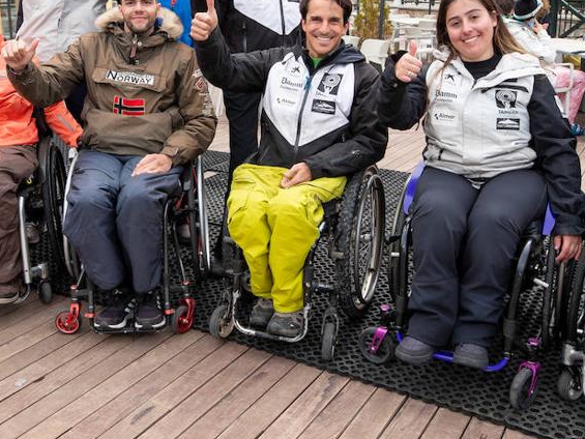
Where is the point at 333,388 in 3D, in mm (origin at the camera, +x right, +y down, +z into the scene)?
(126, 547, 2247)

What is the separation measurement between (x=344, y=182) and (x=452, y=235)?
19.3 inches

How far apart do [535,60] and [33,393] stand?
2032 millimetres

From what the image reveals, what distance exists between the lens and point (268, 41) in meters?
2.80

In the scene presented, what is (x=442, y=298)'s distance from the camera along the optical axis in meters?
2.15

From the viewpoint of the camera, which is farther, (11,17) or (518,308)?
(11,17)

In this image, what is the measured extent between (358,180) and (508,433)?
915mm

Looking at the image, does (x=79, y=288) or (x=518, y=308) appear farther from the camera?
(x=79, y=288)

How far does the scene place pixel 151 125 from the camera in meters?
2.59

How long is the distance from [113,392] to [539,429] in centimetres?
131

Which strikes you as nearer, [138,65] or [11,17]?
[138,65]

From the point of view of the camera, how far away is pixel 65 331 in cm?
253

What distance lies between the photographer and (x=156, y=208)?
7.72ft

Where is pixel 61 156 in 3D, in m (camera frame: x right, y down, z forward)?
(-1.03, -0.28, 2.78)

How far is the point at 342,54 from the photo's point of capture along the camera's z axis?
2495 mm

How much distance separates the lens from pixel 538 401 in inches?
86.8

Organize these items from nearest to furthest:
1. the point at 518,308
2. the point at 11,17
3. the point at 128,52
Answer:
the point at 518,308
the point at 128,52
the point at 11,17

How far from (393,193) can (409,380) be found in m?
2.03

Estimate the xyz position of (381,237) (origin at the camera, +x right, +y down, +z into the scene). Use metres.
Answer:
(0.36, 0.06, 2.75)

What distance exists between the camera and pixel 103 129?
8.43 ft

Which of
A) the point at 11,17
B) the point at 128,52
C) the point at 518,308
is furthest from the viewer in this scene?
the point at 11,17

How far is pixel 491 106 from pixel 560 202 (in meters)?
0.38

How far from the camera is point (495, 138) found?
227cm
